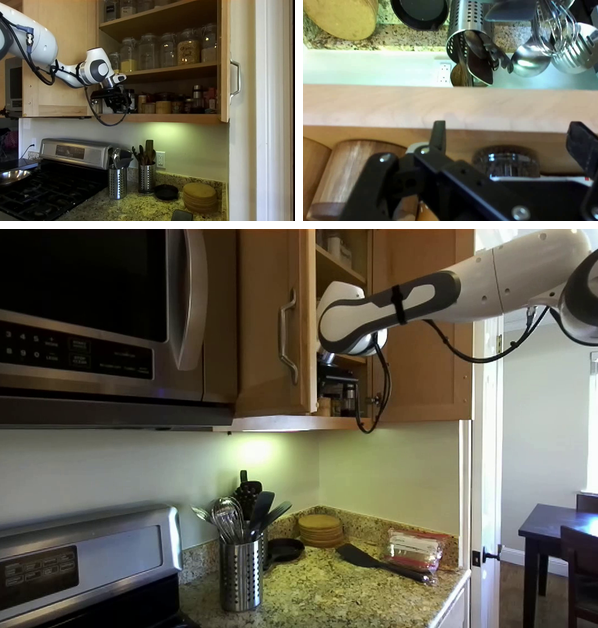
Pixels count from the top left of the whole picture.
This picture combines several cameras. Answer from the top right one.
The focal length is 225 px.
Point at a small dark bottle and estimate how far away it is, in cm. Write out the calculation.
Position in the image: (505, 161)
Opposite edges: (471, 160), (539, 161)
Size in the image = √((539 − 471)² + (161 − 160)²) = 68 px
Actual size ≈ 6.6 cm
Depth = focal length × actual size / size in the image = 225 × 6.6 / 68 = 21.8 cm
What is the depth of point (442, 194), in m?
0.10
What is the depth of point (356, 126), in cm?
17.9
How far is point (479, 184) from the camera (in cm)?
8.5
